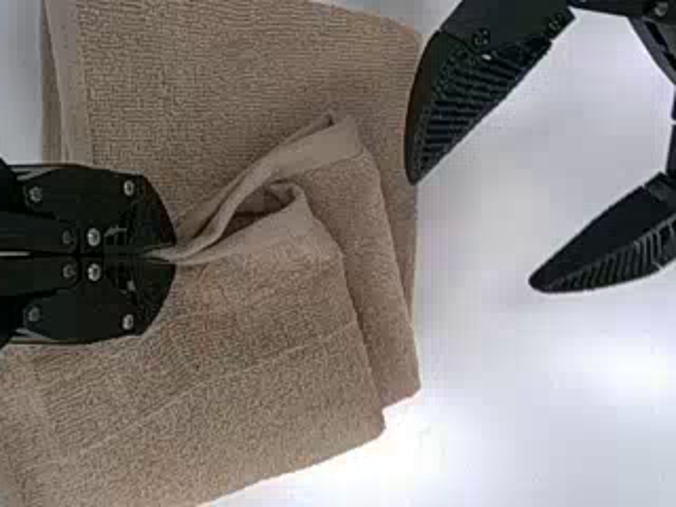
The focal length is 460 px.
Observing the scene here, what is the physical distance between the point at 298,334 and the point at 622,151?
0.294 metres

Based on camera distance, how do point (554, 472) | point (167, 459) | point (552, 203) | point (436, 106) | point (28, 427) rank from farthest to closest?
1. point (554, 472)
2. point (552, 203)
3. point (167, 459)
4. point (28, 427)
5. point (436, 106)

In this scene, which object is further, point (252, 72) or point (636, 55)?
point (636, 55)

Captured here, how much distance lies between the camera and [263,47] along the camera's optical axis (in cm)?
21.9

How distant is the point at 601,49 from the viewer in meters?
0.329

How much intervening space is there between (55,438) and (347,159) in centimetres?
18.7

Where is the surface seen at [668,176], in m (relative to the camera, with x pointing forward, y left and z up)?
(0.217, -0.155, 0.036)

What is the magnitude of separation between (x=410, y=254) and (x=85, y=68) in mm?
185

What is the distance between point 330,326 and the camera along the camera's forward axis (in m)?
0.248

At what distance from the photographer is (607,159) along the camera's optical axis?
0.352m

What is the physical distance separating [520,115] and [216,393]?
257 millimetres

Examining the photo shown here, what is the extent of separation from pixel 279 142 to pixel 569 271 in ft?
0.514

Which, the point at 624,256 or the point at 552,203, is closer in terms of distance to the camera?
the point at 624,256

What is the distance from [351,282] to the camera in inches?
9.45

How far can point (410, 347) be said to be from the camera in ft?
0.839

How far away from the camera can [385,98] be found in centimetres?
25.0

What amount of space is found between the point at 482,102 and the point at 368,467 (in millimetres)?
241

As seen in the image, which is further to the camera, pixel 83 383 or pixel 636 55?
pixel 636 55

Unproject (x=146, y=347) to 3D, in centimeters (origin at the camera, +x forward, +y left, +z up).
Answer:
(21.5, 9.1, -4.5)

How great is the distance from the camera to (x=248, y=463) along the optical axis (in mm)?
240

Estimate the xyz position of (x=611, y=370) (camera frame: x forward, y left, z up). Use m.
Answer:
(0.404, -0.239, -0.103)

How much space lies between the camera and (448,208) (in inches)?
11.58

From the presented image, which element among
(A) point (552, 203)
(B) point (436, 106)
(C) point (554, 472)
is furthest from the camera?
(C) point (554, 472)
